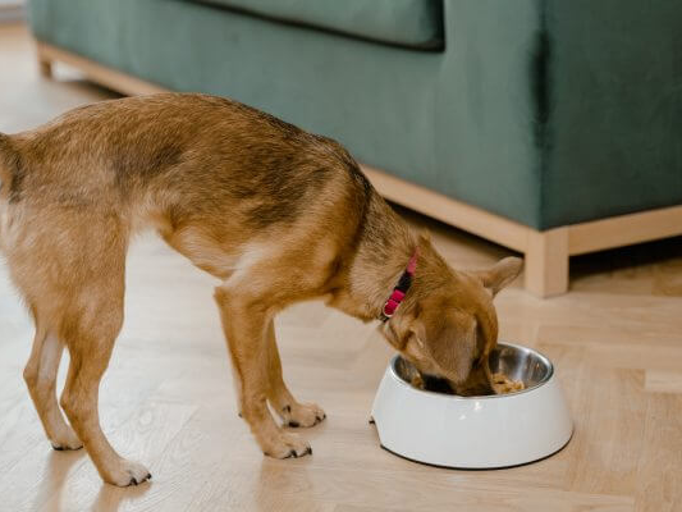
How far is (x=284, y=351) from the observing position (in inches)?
117

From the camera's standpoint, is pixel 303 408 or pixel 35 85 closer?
pixel 303 408

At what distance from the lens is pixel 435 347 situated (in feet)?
7.28

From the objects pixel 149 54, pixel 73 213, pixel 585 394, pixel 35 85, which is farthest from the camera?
pixel 35 85

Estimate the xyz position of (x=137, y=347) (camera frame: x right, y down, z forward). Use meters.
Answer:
(-0.50, 0.22, 3.01)

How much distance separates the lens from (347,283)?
2434 millimetres

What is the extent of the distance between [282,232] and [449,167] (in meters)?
1.09

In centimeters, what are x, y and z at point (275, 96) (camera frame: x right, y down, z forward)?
(-21, -52, 406)

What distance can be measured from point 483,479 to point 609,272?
1.24 metres

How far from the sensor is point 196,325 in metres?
3.14

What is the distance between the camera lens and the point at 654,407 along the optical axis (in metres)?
2.59

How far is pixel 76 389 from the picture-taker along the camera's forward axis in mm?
2287

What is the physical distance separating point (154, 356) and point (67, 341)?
690mm

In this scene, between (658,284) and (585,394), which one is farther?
(658,284)

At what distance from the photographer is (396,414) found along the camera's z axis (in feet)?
7.94

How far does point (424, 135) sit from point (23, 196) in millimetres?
1470

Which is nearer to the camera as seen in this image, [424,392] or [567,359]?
[424,392]

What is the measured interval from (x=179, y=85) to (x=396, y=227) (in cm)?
238

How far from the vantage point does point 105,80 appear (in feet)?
17.8

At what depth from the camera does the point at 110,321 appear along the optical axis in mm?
2263

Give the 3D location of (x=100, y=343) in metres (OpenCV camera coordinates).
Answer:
(-0.44, 0.16, 2.26)

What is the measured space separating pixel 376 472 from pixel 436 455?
12 centimetres

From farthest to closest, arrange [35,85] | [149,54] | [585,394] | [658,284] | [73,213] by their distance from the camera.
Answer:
[35,85] > [149,54] > [658,284] > [585,394] > [73,213]
